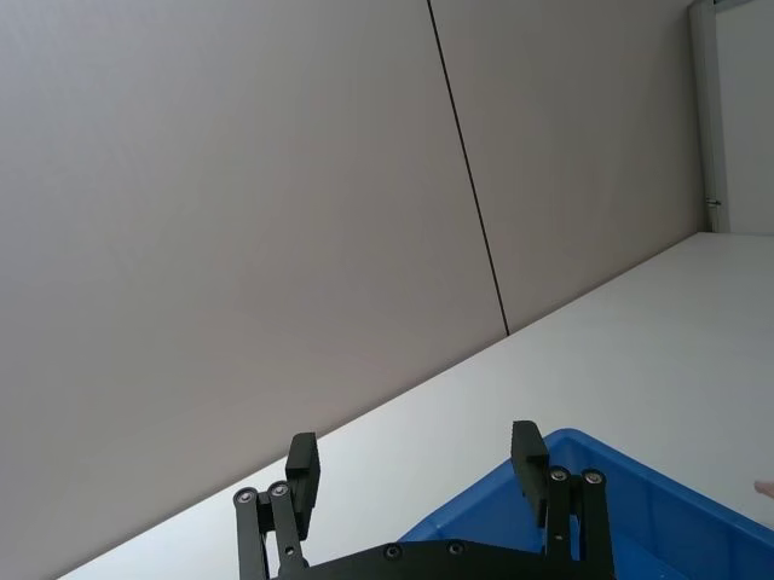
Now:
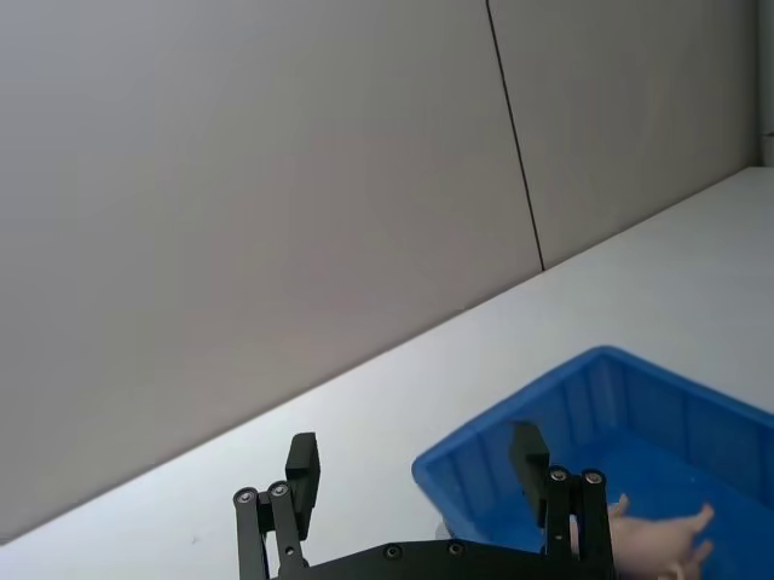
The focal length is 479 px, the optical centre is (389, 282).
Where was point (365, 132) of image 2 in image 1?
[329, 201]
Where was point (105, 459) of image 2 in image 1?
[32, 554]
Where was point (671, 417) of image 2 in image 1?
[637, 507]
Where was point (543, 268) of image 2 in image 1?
[507, 332]
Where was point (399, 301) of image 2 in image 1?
[362, 369]
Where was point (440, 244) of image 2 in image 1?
[404, 311]
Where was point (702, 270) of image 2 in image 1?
[659, 338]
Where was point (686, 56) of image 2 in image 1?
[634, 131]
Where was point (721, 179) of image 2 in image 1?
[672, 244]
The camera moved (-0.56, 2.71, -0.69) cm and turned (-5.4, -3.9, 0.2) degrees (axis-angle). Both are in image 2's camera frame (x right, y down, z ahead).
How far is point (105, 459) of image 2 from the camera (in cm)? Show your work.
Match in image 1: (32, 554)
Lens distortion: small
With the camera's turn undone = (32, 554) rotated by (5.4, 3.9, -0.2) degrees = (96, 488)
Shift in y = 488 − 459 = 29 px
Pixels from centre = 488 − 282 = 206 px
Depth = (focal length × move down − pixels from centre × move ahead) / shift = (479 × 2.71 − 206 × (-0.69)) / 29 = (1298.09 − (-142.14)) / 29 = 1440.23 / 29 = 49.7 cm
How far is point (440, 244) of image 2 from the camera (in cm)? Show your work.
Match in image 1: (404, 311)
Lens distortion: small
With the camera's turn undone = (404, 311) rotated by (5.4, 3.9, -0.2) degrees = (437, 266)
Shift in y = 266 − 244 = 22 px
Pixels from centre = 266 − 282 = -16 px
Depth = (focal length × move down − pixels from centre × move ahead) / shift = (479 × 2.71 − (-16) × (-0.69)) / 22 = (1298.09 − 11.04) / 22 = 1287.05 / 22 = 58.5 cm
